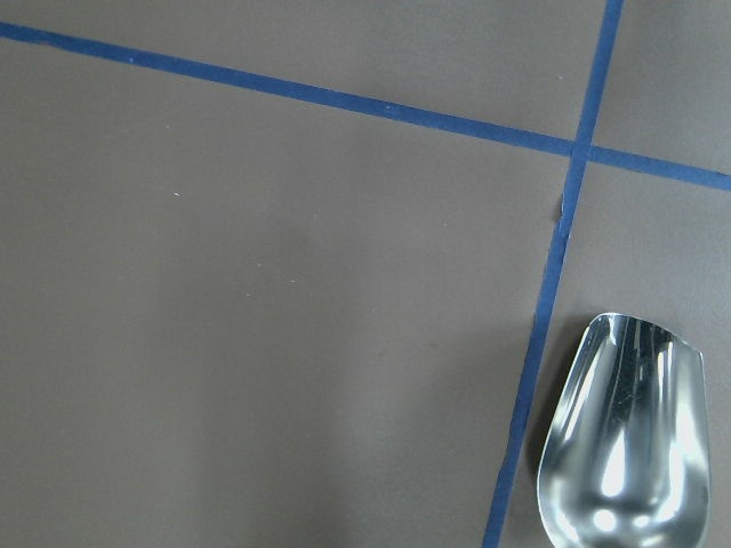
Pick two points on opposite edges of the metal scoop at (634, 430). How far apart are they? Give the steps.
Physical size: about 9.3 cm
Endpoints: (549, 430), (706, 430)
Size in pixels = 706 - 549 = 157 px
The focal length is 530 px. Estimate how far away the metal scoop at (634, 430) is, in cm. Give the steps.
Depth = focal length * physical size / size in pixels = 530 * 9.3 / 157 = 31.4 cm
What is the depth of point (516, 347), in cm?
32.9
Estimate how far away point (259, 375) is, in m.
0.333
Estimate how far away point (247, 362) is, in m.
0.333
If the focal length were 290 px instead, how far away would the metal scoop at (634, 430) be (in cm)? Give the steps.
Depth = focal length * physical size / size in pixels = 290 * 9.3 / 157 = 17.2 cm
